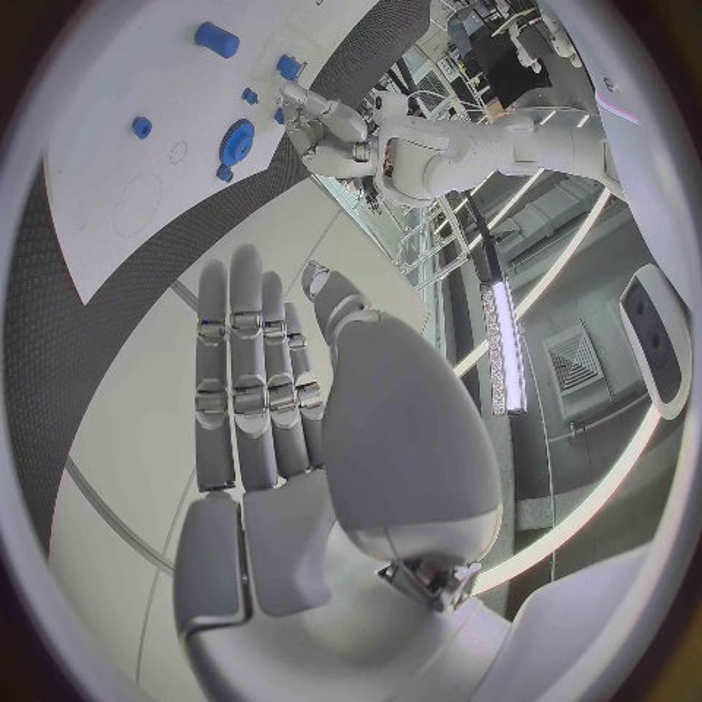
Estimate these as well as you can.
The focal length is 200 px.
The spot at <265, 170> lies at roughly 362 millimeters from the camera.
The spot at <287, 201> lies at roughly 1112 millimeters from the camera.
The spot at <516, 290> lies at roughly 2415 millimeters from the camera.
The spot at <505, 364> lies at roughly 507 millimeters from the camera.
